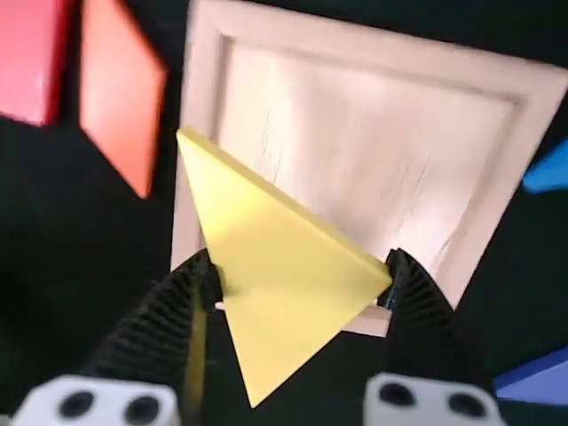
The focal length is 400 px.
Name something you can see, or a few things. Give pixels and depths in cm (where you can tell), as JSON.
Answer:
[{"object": "yellow triangle", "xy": [274, 293]}, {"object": "square wooden tray", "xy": [373, 45], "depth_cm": 13.5}]

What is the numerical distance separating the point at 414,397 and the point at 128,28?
138 millimetres

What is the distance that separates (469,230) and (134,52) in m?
0.143

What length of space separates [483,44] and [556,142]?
4.6 cm

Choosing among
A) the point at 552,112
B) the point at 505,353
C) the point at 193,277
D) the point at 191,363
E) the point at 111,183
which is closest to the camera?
the point at 191,363

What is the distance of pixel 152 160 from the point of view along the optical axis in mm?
160

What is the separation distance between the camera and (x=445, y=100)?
14.2 cm

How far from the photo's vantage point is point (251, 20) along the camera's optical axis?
0.133 metres

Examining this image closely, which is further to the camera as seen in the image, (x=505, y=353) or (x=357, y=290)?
(x=505, y=353)

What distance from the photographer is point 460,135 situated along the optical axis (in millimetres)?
147

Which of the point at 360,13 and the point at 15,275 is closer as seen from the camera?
the point at 360,13

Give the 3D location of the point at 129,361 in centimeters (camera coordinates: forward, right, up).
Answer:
(8.5, -3.1, -3.2)

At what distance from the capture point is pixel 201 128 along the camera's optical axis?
149mm

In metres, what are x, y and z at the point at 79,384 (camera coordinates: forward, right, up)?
(0.077, -0.038, -0.034)

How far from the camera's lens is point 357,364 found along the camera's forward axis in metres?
0.205

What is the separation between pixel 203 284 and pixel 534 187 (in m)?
0.127

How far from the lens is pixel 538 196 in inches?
6.24

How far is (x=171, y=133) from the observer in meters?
0.156
